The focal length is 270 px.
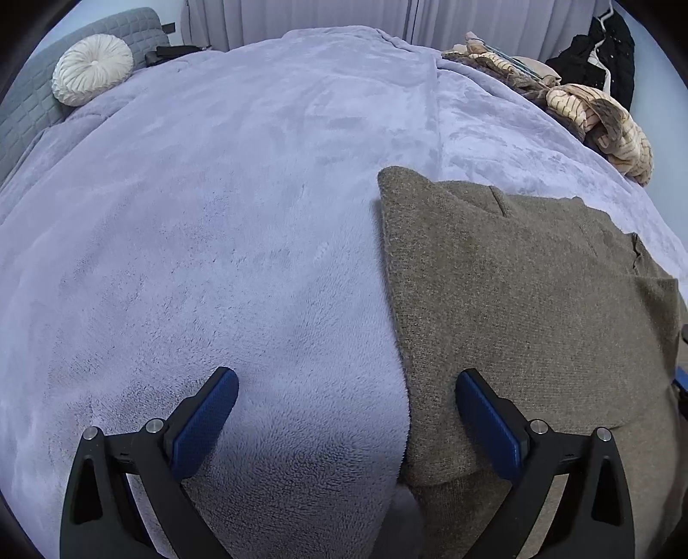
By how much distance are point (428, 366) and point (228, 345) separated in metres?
0.085

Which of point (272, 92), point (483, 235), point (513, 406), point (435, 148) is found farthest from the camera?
point (272, 92)

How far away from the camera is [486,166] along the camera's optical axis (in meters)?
0.193

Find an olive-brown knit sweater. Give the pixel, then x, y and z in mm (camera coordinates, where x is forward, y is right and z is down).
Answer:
(516, 301), at (108, 81, 4)

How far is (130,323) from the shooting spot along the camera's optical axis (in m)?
0.100

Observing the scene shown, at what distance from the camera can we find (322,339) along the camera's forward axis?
110 millimetres

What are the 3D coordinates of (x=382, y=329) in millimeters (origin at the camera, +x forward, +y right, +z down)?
(110, 15, 15)

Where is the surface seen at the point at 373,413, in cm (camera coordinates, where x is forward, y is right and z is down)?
(9.1, 1.0, 4.4)

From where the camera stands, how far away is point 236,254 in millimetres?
131

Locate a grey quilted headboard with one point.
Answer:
[26, 108]

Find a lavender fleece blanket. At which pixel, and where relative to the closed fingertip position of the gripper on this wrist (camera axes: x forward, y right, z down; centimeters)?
(215, 215), offset (0.8, -7.8, -8.1)

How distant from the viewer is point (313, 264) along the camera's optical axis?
0.133 metres

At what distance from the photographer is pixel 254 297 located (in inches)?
4.80

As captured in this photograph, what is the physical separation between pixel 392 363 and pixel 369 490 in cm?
5.1

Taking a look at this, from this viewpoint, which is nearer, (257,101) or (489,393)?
(489,393)

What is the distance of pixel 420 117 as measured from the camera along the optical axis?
225 millimetres

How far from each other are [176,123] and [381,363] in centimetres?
27.7

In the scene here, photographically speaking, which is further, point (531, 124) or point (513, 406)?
point (531, 124)

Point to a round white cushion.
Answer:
[93, 69]

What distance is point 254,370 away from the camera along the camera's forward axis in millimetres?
104

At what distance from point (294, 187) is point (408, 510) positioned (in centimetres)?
18.5
